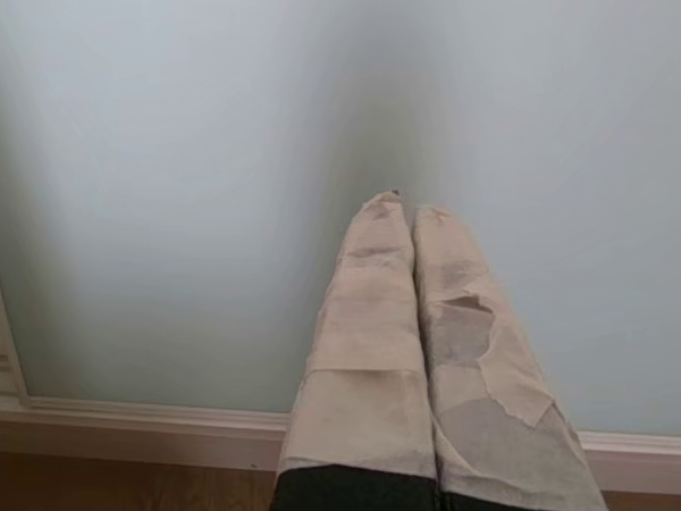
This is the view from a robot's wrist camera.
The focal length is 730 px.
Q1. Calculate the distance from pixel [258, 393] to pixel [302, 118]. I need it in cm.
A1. 34.7 cm

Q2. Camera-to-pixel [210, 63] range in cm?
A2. 61.1 cm

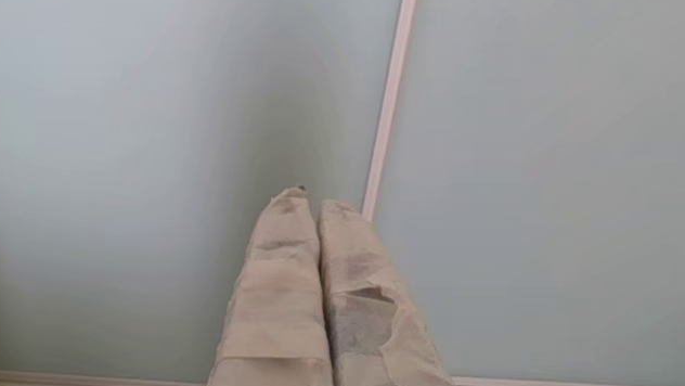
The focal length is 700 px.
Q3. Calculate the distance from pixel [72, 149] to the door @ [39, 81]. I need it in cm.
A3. 7.1 cm

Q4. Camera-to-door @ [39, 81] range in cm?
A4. 62.5 cm

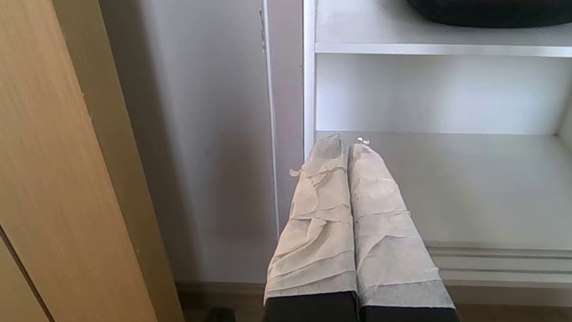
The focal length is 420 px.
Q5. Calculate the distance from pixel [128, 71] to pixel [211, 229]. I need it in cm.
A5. 31.4 cm

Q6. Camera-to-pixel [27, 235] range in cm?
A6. 41.4 cm

